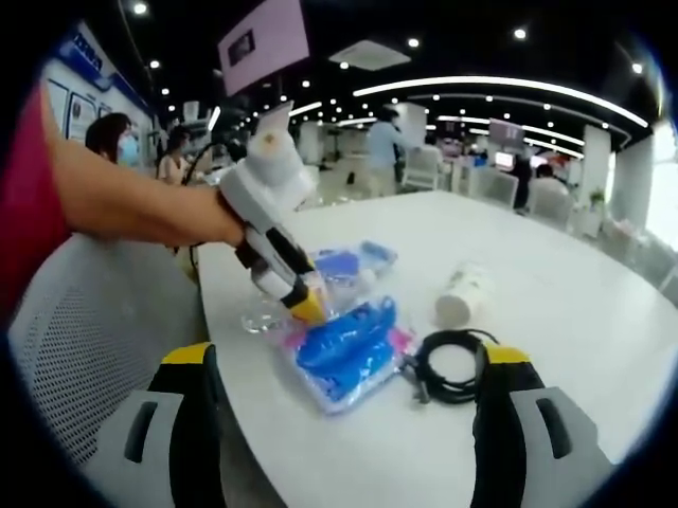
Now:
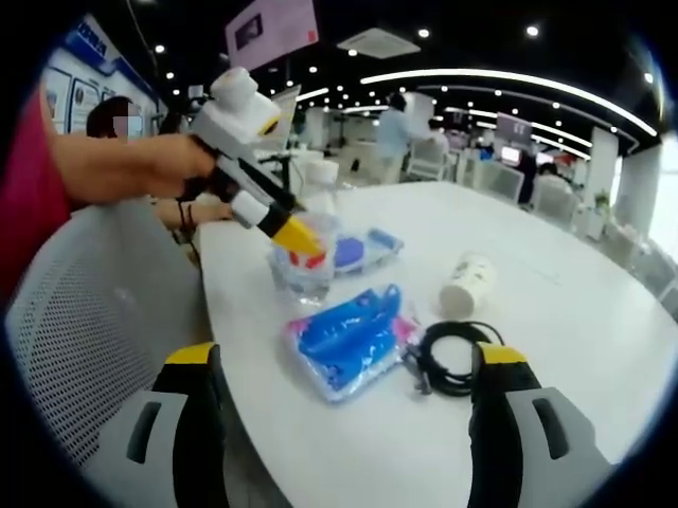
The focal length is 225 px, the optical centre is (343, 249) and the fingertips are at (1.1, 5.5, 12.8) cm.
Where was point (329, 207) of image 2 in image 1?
[326, 223]
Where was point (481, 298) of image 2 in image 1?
[477, 306]
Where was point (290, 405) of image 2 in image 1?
[290, 418]
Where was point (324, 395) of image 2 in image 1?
[323, 407]
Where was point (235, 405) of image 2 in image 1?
[235, 416]
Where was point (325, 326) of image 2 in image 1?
[323, 340]
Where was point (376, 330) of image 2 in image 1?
[373, 342]
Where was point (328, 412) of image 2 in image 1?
[327, 423]
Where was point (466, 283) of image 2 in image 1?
[462, 291]
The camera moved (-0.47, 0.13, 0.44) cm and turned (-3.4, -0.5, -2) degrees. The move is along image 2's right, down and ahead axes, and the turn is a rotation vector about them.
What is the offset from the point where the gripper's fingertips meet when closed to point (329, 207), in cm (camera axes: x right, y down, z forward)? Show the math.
Same point in image 1: (326, 223)
Lens distortion: small
Without the rotation = (326, 223) rotated by (3.4, 0.5, 2) degrees = (329, 209)
Shift in y = 209 − 207 = 2 px, too small to triangulate
Estimated depth ≈ 22.5 cm
Right of the camera = (x − centre x) × depth / focal length = (329 − 343) × 22.5 / 225 = -1.4 cm
Down from the camera = (y − centre y) × depth / focal length = (207 − 249) × 22.5 / 225 = -4.2 cm
Offset = (right, down, depth) − fingertips = (-1.4, -4.2, 22.5) − (1.1, 5.5, 12.8) = (-2.5, -9.7, 9.7) cm
Between the fingers? no
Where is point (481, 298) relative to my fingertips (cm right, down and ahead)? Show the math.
Same point in image 1: (477, 306)
Lens distortion: too large to triangulate
Estimated depth ≈ 23.5 cm
Right of the camera ≈ 16.9 cm
Down from the camera ≈ 6.1 cm
Offset = (right, down, depth) − fingertips = (16.9, 6.1, 23.5) − (1.1, 5.5, 12.8) = (15.8, 0.6, 10.7) cm
Between the fingers? no
